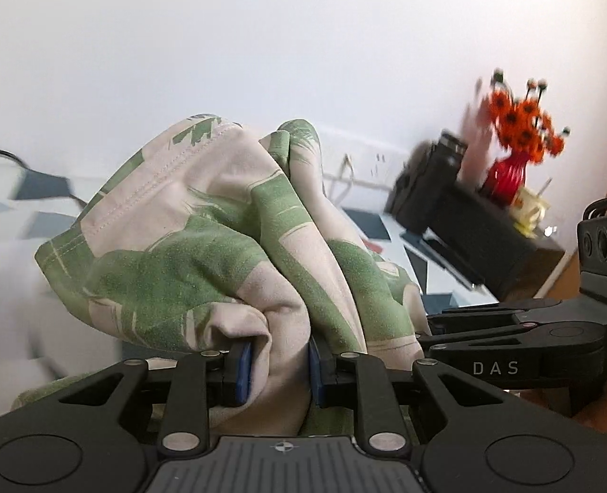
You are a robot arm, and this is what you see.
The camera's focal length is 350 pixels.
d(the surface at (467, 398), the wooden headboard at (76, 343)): not in this picture
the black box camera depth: 80cm
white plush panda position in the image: no white plush panda visible
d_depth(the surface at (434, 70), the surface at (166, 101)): 16cm
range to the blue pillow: not found
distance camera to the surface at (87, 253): 13cm
